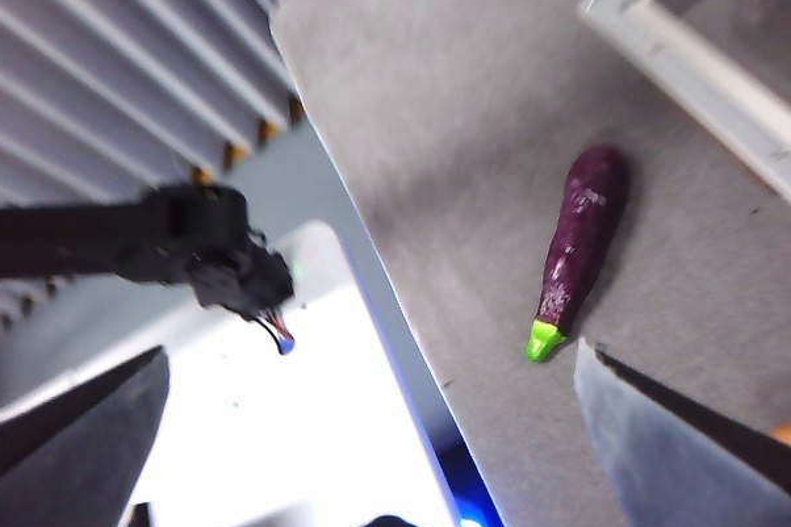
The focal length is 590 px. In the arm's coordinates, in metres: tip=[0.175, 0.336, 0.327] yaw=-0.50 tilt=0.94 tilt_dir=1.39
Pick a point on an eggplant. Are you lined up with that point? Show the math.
Eggplant: pixel (580, 247)
Where the gripper would land if lowered straight down: (564, 501)
Error right in the picture ≈ 0.038 m
Error up in the picture ≈ 0.160 m
Picture right, in the arm's axes = (cos(yaw), sin(yaw)) = (cos(-0.50), sin(-0.50)) = (0.878, -0.479)
Picture up, in the arm's axes = (-sin(yaw), cos(yaw)) = (0.479, 0.878)
Move = error right × picture right + error up × picture up = 0.038 × (0.878, -0.479) + 0.160 × (0.479, 0.878) = (0.110, 0.122) m
Goal = tip + move = (0.175, 0.336) + (0.110, 0.122) = (0.285, 0.458) m
Length of the move = √(0.110² + 0.122²) = 0.164 m
Lined up (within 0.02 m)? 0.164 ≥ 0.02, so no
